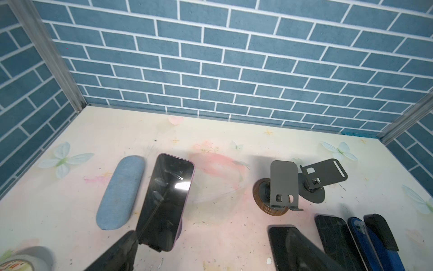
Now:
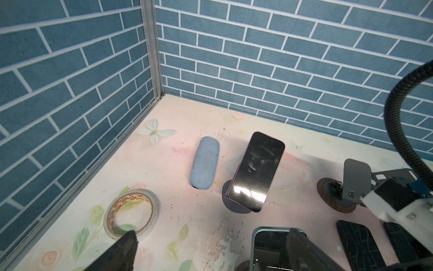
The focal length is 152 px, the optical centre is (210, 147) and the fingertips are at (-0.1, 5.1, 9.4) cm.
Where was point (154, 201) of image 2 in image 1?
[44, 263]
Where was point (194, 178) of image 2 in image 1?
[100, 219]
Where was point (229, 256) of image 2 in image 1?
out of view
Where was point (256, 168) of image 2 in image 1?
[163, 198]
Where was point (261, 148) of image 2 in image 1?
[167, 173]
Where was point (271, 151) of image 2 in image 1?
[180, 175]
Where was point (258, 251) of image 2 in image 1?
out of view
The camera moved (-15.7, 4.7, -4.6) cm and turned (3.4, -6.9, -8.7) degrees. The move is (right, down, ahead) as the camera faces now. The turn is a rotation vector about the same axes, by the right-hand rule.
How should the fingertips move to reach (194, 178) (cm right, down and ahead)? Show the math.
In image 1: (100, 219)
Lens distortion: small
Without the rotation = (100, 219) rotated by (-3.4, 6.9, 8.7) degrees = (114, 209)
Shift in x = 114 - 194 = -80 px
Pixels from centre = 114 - 210 = -96 px
Depth = (focal length * move right - pixels from centre * move ahead) / shift = (152 * (-15.7) - (-96) * (-4.6)) / (-80) = (-2386.4 - 441.6) / (-80) = -2828 / (-80) = 35.4 cm
Right of the camera: about -3.8 cm
Down from the camera: about 6.6 cm
Offset = (right, down, depth) - fingertips = (-3.8, 6.6, 35.4) - (-0.1, 5.1, 9.4) = (-3.7, 1.5, 26.0) cm
If I closed now, would that point be between the fingertips? no
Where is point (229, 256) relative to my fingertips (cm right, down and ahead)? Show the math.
In image 1: out of view, so can't triangulate
Estimated depth: about 28.8 cm
Right of the camera: about 3.7 cm
Down from the camera: about 19.2 cm
Offset = (right, down, depth) - fingertips = (3.7, 19.2, 28.8) - (-0.1, 5.1, 9.4) = (3.8, 14.1, 19.4) cm
If I closed now, would that point be between the fingertips? no
